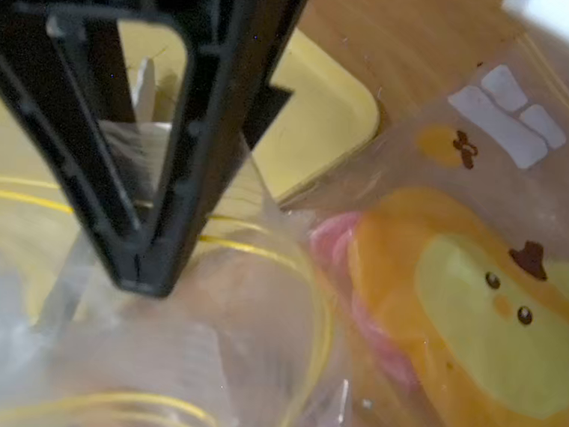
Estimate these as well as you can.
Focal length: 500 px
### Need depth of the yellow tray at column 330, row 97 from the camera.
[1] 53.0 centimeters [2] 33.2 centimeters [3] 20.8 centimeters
[2]

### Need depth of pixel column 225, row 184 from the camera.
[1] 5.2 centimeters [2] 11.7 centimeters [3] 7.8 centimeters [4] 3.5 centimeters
[2]

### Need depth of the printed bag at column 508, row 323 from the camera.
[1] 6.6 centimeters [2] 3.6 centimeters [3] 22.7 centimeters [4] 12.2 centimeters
[3]

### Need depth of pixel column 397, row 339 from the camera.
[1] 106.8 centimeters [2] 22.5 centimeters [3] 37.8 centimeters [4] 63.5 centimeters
[2]

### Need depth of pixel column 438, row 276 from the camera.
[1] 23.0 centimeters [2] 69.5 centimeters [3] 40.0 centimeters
[1]

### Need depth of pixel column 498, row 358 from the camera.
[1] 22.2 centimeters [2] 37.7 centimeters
[1]

